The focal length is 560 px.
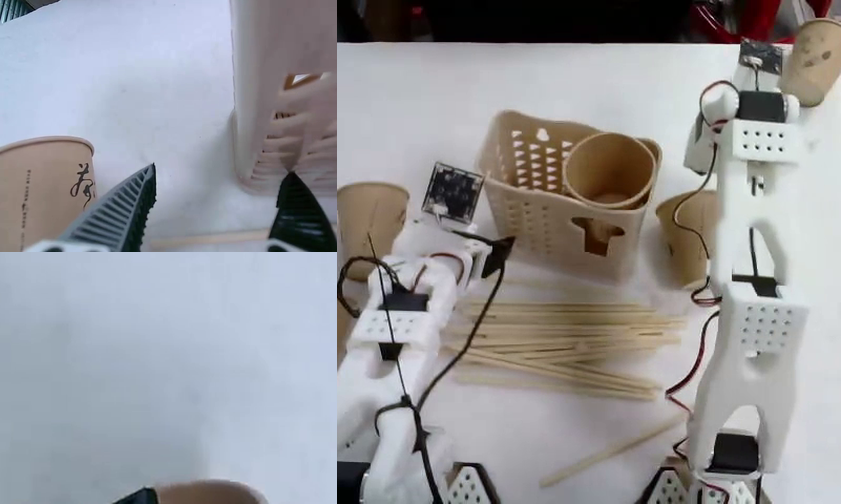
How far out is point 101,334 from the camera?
0.648 feet

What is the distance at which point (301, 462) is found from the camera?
7.74 inches

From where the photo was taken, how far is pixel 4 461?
0.205 m

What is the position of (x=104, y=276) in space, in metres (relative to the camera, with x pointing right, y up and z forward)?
(-0.022, 0.035, 0.196)

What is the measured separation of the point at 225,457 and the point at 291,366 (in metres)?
0.039

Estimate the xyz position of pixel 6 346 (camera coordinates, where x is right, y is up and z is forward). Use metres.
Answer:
(-0.057, 0.011, 0.201)

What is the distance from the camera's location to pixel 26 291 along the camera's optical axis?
0.652ft

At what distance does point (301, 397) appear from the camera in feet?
0.638

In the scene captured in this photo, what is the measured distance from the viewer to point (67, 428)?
0.661ft

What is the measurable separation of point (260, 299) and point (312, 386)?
35 millimetres

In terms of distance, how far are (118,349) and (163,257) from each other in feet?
0.114

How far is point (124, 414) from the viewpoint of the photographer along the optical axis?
199 mm

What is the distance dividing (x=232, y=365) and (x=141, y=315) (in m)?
0.036

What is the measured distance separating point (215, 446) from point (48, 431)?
0.061 m

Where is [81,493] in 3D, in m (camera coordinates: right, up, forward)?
(-0.032, -0.042, 0.203)

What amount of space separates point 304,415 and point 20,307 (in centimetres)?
10.6

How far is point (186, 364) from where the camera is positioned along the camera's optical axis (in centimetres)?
19.6

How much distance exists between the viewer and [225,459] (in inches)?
7.81
